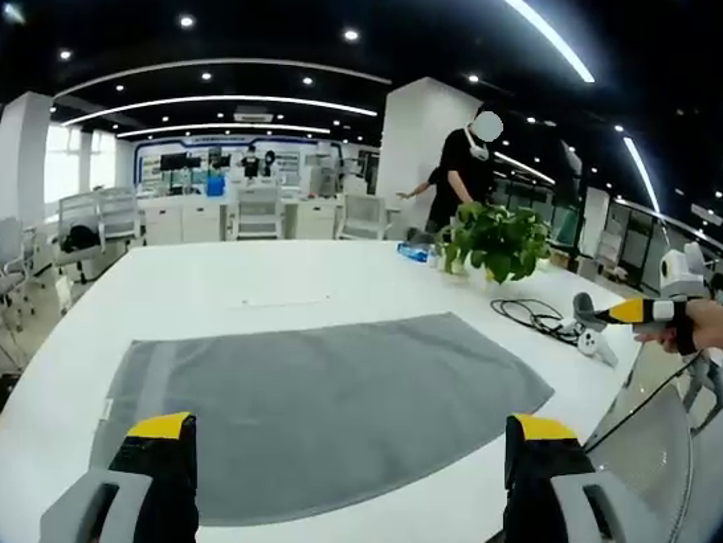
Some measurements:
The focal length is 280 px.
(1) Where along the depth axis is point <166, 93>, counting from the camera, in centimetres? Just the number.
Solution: 344.0
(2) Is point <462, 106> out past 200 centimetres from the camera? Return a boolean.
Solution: True
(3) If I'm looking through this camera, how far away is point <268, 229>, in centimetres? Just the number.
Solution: 269.7
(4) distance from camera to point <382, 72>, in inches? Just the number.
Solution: 134.6
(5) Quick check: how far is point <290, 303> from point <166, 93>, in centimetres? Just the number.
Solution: 560.1
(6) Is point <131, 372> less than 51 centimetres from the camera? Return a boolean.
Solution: True
